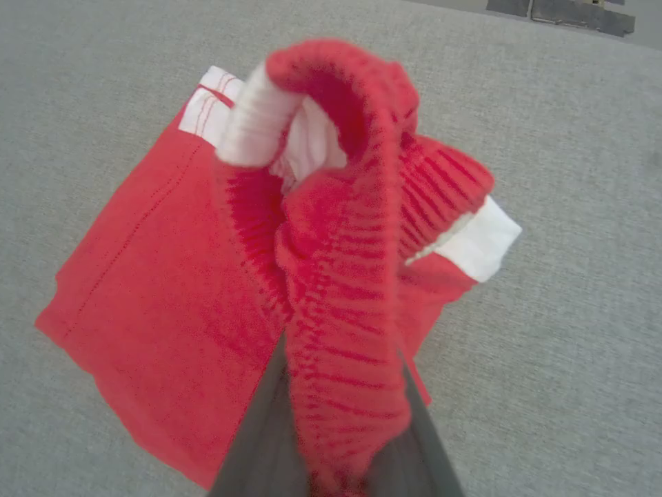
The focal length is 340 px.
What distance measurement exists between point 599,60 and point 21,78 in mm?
389

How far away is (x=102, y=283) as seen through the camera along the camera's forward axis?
183 mm

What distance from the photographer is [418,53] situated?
20.8 cm

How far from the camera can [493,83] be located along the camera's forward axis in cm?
19.6

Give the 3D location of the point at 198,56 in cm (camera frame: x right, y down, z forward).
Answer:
(-8.8, -12.8, 22.3)

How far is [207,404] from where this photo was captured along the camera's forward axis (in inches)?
6.43

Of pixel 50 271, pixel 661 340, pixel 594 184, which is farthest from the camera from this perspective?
pixel 50 271

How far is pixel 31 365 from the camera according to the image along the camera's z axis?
18.9 cm

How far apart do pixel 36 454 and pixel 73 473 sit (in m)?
0.027

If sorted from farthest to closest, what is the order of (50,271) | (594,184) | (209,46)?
(209,46) → (50,271) → (594,184)

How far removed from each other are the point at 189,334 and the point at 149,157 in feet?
0.361

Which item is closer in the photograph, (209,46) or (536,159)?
(536,159)

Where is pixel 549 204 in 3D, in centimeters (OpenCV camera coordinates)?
(11.2, -2.2, 17.4)

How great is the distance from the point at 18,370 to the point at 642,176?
0.359 metres

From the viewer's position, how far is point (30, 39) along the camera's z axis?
24.8cm

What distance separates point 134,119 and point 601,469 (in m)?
0.311

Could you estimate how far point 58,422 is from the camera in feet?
0.596

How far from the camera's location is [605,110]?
0.185 meters

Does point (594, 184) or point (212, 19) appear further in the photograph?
point (212, 19)

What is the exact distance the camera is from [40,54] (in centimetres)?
24.2

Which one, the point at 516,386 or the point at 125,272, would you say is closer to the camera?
the point at 516,386

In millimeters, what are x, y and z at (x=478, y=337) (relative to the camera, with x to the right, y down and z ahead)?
(70, 42, 162)

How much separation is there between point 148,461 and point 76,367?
0.066 meters
